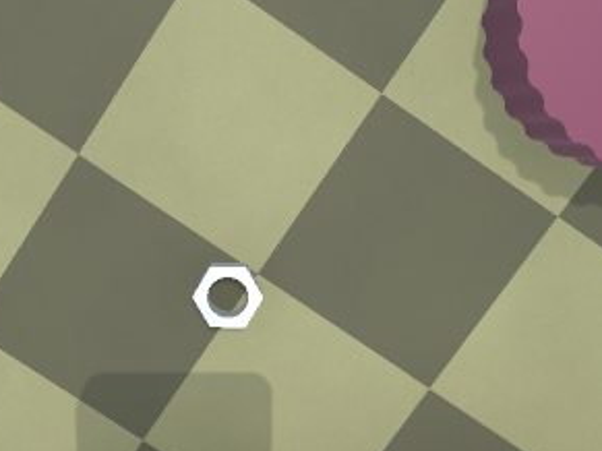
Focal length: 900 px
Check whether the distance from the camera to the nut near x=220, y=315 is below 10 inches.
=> yes
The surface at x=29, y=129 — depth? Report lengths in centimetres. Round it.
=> I'd say 19 centimetres.
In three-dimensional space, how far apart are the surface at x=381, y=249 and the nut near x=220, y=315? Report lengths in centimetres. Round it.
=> About 4 centimetres.
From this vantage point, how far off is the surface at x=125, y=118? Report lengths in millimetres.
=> I'd estimate 187 millimetres.
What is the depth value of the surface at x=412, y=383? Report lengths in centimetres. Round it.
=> 20 centimetres.
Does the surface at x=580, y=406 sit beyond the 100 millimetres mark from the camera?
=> yes
